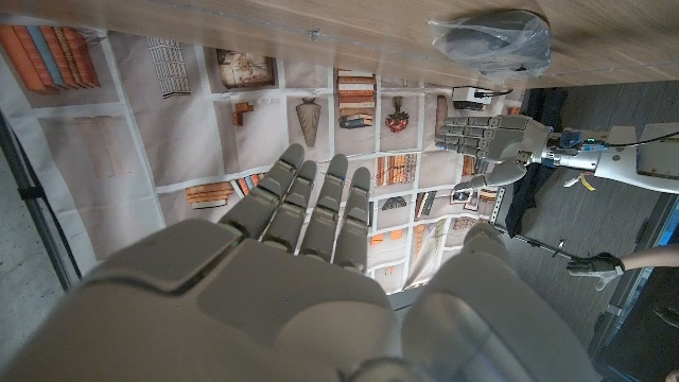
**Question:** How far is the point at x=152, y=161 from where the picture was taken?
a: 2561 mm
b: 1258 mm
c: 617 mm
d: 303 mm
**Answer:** c: 617 mm

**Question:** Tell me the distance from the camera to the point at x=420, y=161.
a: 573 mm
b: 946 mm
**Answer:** b: 946 mm

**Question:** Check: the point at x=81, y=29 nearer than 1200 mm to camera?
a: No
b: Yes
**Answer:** b: Yes

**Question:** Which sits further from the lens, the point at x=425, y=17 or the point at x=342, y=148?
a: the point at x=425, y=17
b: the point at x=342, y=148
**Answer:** b: the point at x=342, y=148

